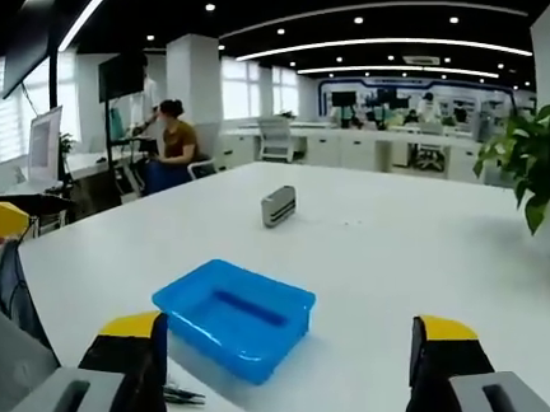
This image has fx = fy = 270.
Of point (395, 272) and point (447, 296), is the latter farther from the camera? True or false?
False.
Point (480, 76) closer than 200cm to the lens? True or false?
False.
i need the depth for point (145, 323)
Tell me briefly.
Maybe 12.4cm.
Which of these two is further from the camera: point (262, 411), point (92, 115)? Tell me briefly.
Farther: point (92, 115)
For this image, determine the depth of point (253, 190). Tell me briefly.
It's roughly 89.6cm from the lens.
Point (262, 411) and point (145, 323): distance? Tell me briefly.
16.4cm
